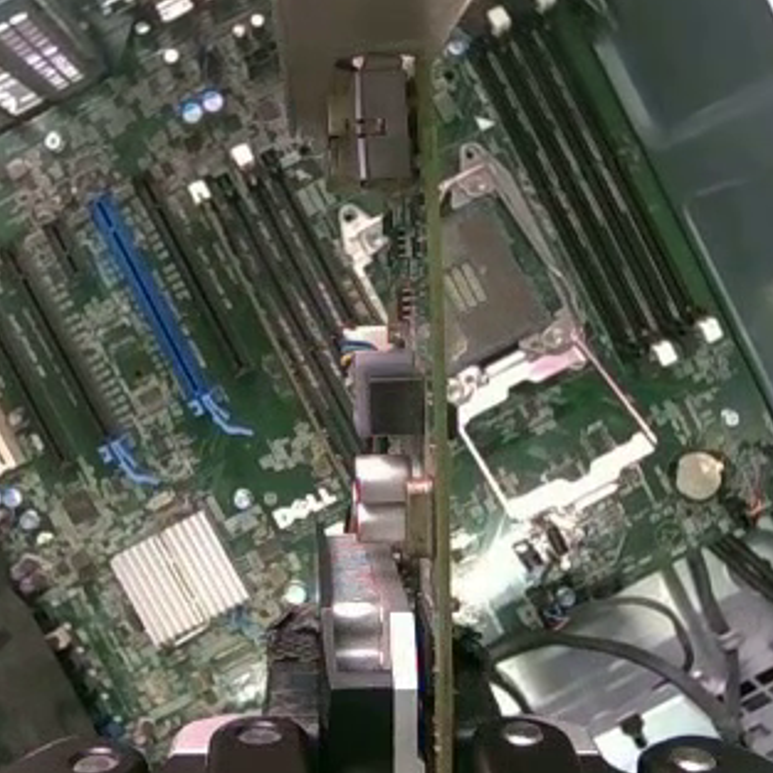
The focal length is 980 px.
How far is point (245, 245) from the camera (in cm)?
39.5
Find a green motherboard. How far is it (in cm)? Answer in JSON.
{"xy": [72, 381], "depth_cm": 39.8}
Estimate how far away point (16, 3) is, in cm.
29.4
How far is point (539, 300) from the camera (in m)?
0.396
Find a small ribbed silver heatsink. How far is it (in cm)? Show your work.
Position in the image: (181, 574)
Opposite edges: (134, 606), (227, 555)
Span in the image = √((227 − 134)² + (606 − 555)²) = 106 px
Actual span ≈ 4.4 cm
Depth = focal length × actual span / span in the image = 980 × 4.4 / 106 = 40.7 cm
